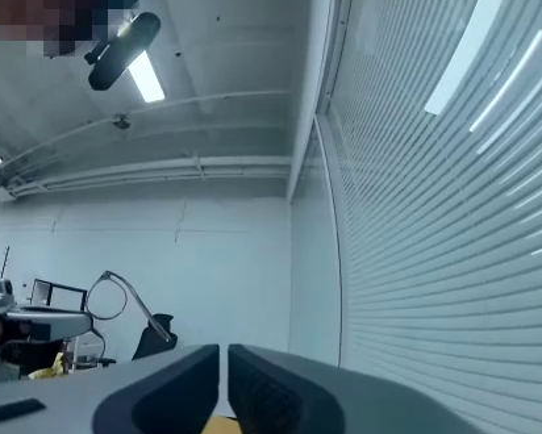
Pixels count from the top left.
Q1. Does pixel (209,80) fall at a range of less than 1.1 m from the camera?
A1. nope

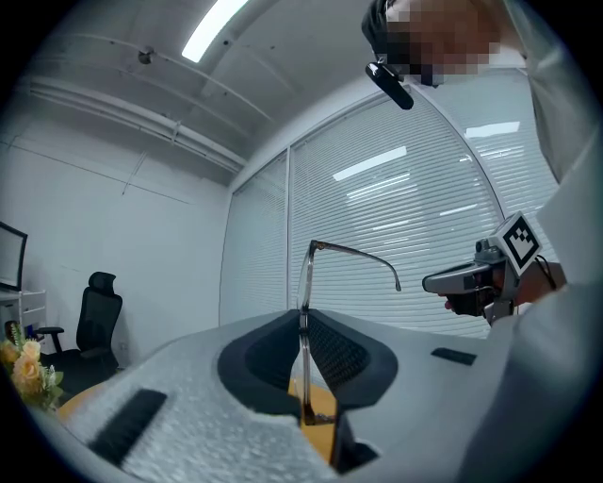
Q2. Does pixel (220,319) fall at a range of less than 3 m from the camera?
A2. yep

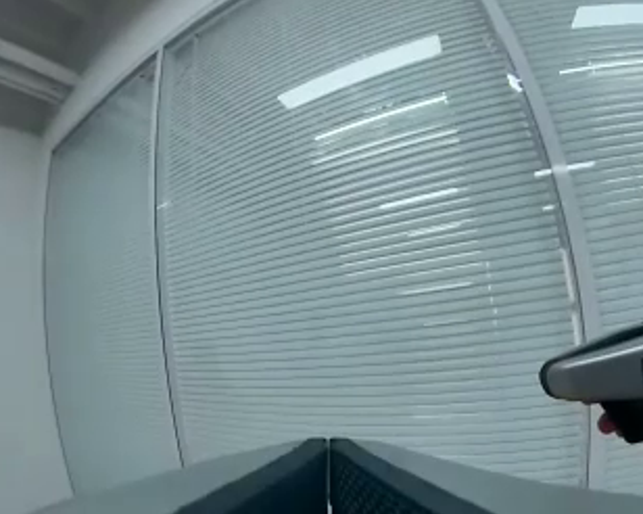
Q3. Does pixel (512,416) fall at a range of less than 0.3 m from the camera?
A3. nope

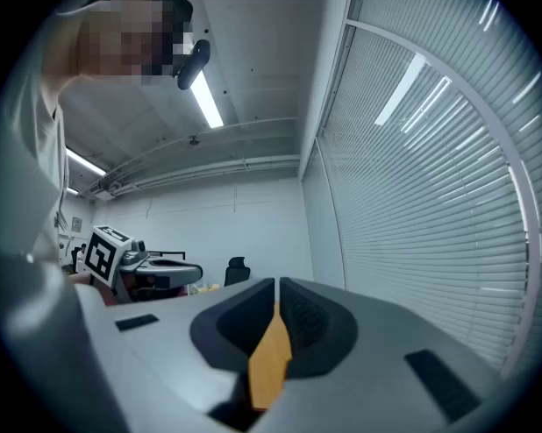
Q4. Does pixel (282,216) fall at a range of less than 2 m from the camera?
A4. nope

